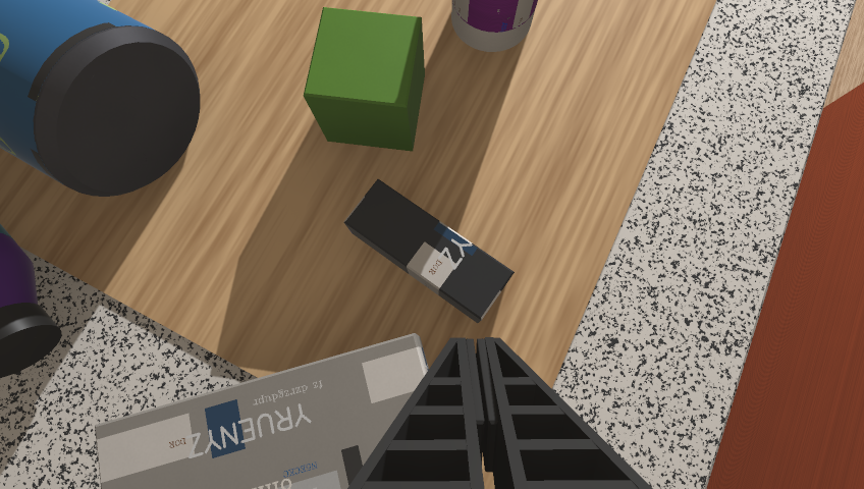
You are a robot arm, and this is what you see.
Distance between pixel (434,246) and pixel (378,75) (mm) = 74
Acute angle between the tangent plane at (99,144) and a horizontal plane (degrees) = 90
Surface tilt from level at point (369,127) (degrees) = 90
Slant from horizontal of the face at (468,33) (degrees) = 90
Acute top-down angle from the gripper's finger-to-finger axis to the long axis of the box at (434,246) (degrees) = 36
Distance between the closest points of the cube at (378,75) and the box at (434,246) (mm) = 24
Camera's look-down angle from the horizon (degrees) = 77
